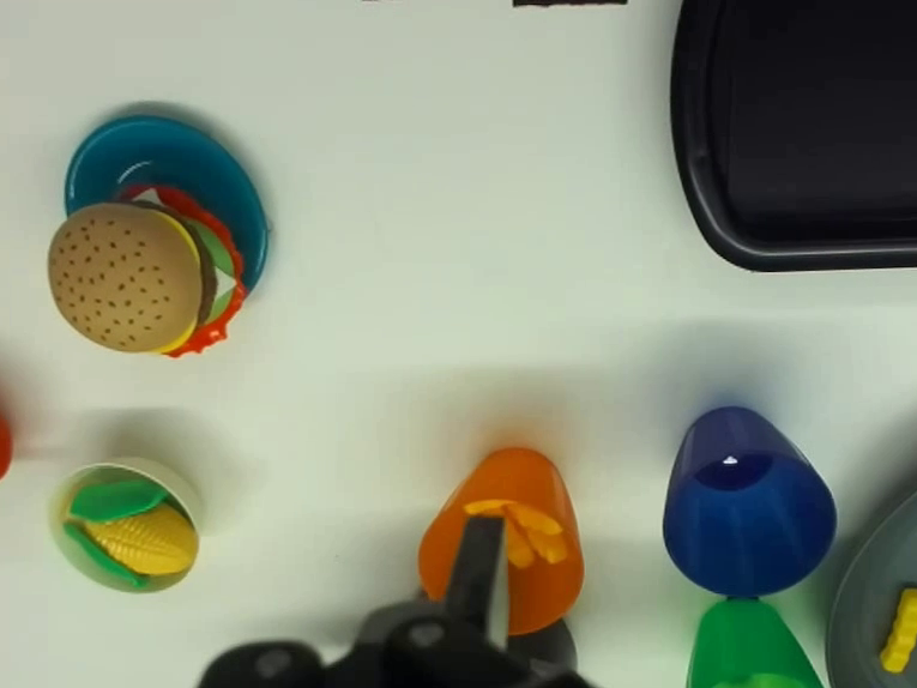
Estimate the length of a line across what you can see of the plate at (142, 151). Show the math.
True size ≈ 9.4 cm
Opposite edges: (78, 147), (267, 229)
Size in the image = √((267 − 78)² + (229 − 147)²) = 206 px
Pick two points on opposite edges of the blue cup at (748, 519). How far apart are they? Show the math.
True size ≈ 8.4 cm
Opposite edges: (679, 450), (805, 576)
Size in the image = √((805 − 679)² + (576 − 450)²) = 178 px
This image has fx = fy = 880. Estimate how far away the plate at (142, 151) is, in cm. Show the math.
Depth = focal length × true size / size in the image = 880 × 9.4 / 206 = 40.2 cm
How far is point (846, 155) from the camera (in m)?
0.40
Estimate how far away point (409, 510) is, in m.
0.50
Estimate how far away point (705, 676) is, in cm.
45.6
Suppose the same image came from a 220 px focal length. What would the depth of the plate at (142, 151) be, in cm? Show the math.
Depth = focal length × true size / size in the image = 220 × 9.4 / 206 = 10.0 cm
